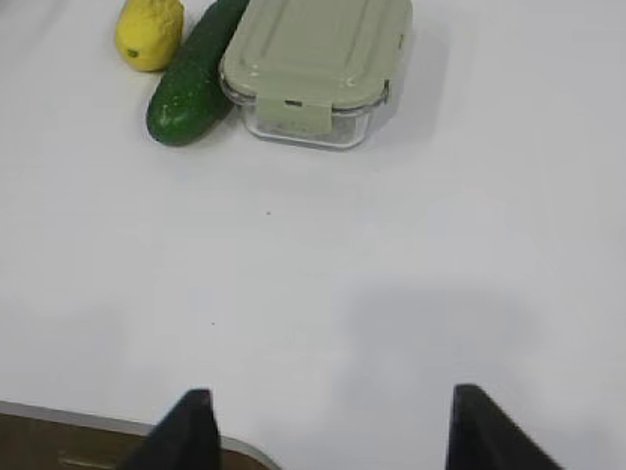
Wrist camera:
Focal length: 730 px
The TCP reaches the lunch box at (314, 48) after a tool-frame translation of 0 cm left, 2 cm up and 37 cm forward.
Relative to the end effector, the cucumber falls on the left.
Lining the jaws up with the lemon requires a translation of 11 cm left and 3 cm up.
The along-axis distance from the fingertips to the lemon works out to 43 cm.
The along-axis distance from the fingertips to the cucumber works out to 38 cm.
